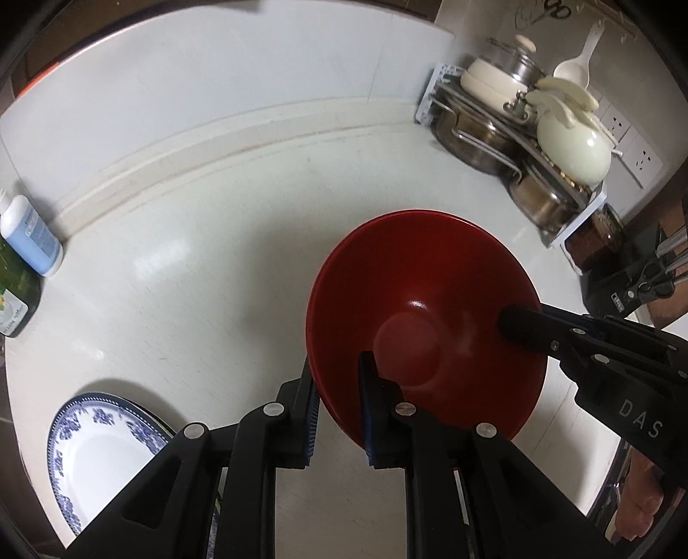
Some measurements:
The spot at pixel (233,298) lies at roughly 243 mm from the camera.
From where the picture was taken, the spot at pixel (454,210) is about 366 mm away.
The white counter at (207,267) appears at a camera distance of 253 mm.
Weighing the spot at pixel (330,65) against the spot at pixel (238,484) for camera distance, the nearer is the spot at pixel (238,484).
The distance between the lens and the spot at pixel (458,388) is 139 mm.
